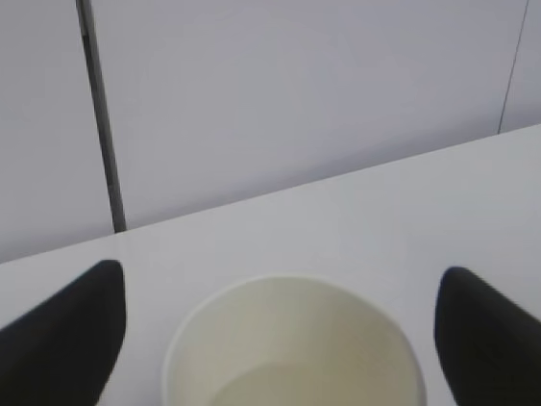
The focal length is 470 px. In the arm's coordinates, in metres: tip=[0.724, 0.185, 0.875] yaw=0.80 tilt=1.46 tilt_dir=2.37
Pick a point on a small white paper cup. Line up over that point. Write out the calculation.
Small white paper cup: at (294, 348)
Where the gripper would land: below the image
Gap right in the image ≈ 0.003 m
Gap up in the image ≈ 0.036 m
Image right, in the arm's axes = (cos(yaw), sin(yaw)) = (cos(0.80), sin(0.80)) = (0.697, 0.717)
Image up, in the arm's axes = (-sin(yaw), cos(yaw)) = (-0.717, 0.697)
Move = gap right * image right + gap up * image up = 0.003 * (0.697, 0.717) + 0.036 * (-0.717, 0.697) = (-0.024, 0.027) m
Target = tip + move = (0.724, 0.185) + (-0.024, 0.027) = (0.700, 0.212) m
Length of the move = sqrt((-0.024)^2 + 0.027^2) = 0.036 m
Lined up before moving (within 0.02 m)? 0.036 >= 0.02, so no
